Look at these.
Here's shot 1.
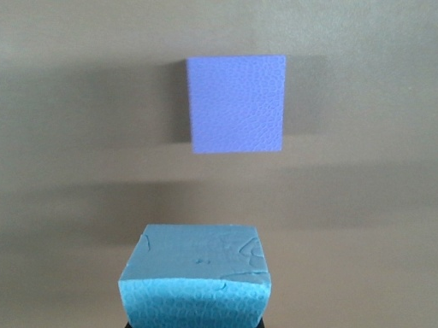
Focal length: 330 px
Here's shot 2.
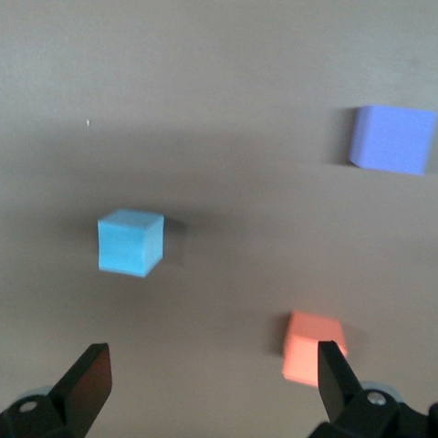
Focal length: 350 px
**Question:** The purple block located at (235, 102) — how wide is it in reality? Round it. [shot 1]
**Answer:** It measures about 6 cm.

